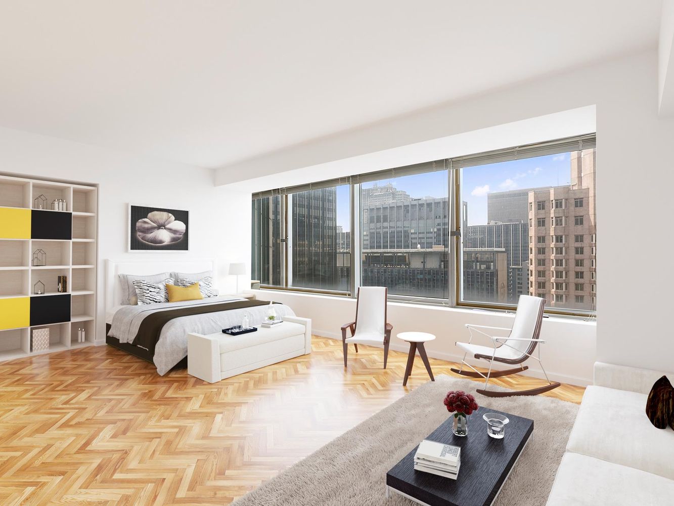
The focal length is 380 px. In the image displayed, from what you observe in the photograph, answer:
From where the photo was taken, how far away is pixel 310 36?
279cm

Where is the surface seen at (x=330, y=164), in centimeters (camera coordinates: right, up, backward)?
(-9, 123, -529)

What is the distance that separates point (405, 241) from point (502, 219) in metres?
1.44

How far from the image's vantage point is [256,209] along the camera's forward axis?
8.01 metres

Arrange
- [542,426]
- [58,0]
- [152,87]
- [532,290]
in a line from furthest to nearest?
[532,290] → [152,87] → [542,426] → [58,0]

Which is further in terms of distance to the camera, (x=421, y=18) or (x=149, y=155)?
(x=149, y=155)

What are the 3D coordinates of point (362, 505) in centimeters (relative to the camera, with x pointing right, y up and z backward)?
(14, -135, -203)

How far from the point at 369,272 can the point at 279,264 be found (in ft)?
7.17

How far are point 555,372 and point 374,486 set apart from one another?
108 inches

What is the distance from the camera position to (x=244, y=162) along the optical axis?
21.5 feet

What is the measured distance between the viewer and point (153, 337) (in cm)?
440

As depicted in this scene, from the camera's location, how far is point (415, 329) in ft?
16.8

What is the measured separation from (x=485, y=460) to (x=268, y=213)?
642cm

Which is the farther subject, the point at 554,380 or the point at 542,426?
the point at 554,380

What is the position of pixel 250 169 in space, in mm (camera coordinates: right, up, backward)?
(-1453, 1403, -6408)

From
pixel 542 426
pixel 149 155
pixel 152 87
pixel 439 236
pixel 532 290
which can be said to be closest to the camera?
pixel 542 426

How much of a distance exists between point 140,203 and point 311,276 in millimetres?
3054

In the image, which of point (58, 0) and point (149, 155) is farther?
point (149, 155)

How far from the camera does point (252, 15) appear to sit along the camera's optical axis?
8.39ft

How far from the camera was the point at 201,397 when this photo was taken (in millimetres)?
3631

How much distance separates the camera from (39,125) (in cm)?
482

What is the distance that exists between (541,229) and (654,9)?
2329mm

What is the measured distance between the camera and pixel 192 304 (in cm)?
545
